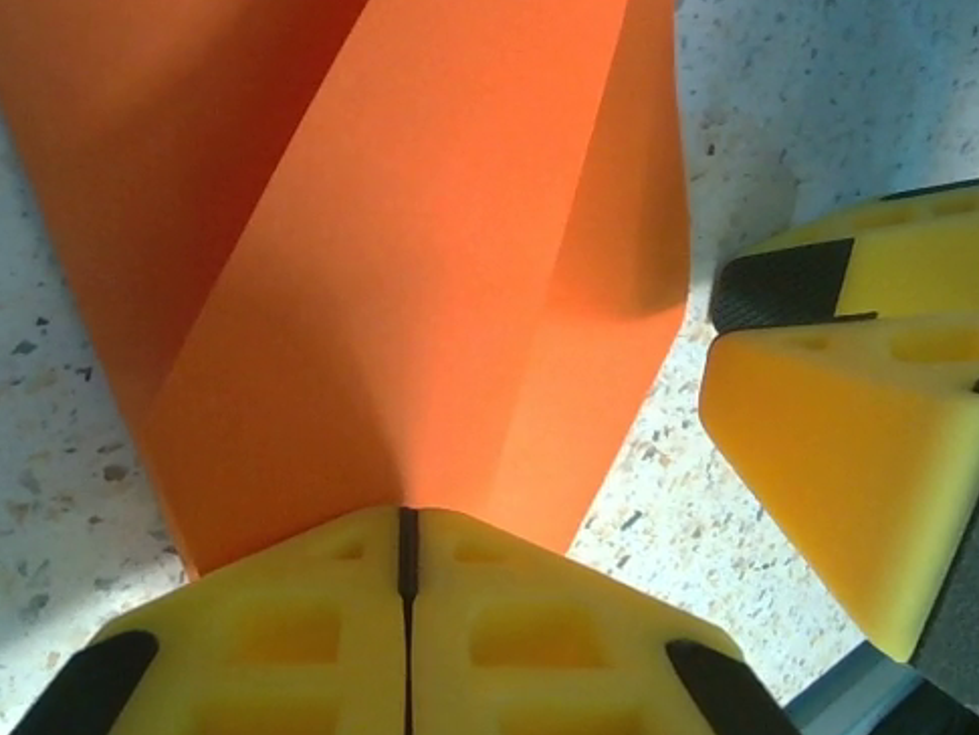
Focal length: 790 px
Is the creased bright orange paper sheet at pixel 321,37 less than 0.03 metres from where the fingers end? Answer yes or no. no
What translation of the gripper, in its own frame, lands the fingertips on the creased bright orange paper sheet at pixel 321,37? 0.010 metres to the left; 0.056 metres up; 0.016 metres forward
